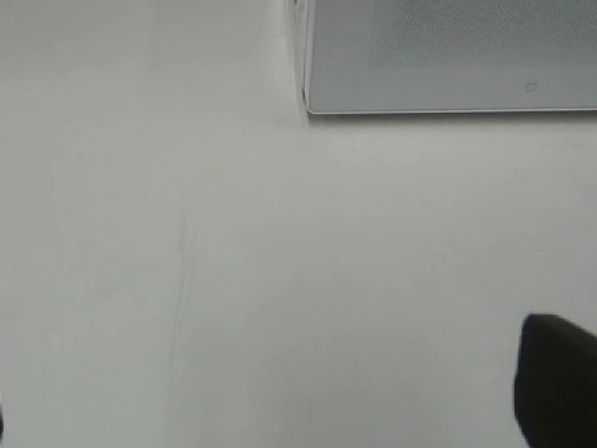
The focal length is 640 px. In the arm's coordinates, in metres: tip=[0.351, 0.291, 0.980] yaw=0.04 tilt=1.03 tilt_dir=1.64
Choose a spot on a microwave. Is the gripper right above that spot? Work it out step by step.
Microwave: at (418, 20)
Going straight down, the gripper lands: below the picture
Gap right in the picture ≈ 0.111 m
Gap up in the picture ≈ 0.352 m
Picture right, in the arm's axes = (cos(yaw), sin(yaw)) = (cos(0.04), sin(0.04)) = (0.999, 0.040)
Picture up, in the arm's axes = (-sin(yaw), cos(yaw)) = (-0.040, 0.999)
Move = gap right × picture right + gap up × picture up = 0.111 × (0.999, 0.040) + 0.352 × (-0.040, 0.999) = (0.097, 0.356) m
Target = tip + move = (0.351, 0.291) + (0.097, 0.356) = (0.448, 0.647) m
Distance to move = √(0.097² + 0.356²) = 0.369 m
Lined up (within 0.02 m)? 0.369 ≥ 0.02, so no
